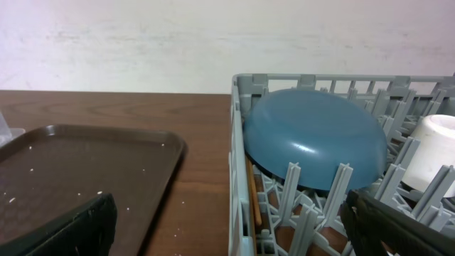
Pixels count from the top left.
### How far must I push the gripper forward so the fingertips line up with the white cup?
174 millimetres in the pointing direction.

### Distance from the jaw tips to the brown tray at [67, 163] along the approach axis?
It's 234 millimetres.

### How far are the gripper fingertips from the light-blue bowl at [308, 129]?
That's about 209 millimetres.

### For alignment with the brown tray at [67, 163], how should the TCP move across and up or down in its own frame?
The sideways and vertical offset from the gripper's axis to the brown tray at [67, 163] is 254 millimetres to the left and 133 millimetres down.

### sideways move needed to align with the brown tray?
Approximately 254 millimetres to the left.

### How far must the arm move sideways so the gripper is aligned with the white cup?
Close to 247 millimetres to the right.

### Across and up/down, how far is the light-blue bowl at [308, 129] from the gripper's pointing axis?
Move the gripper 99 millimetres to the right and 46 millimetres down.

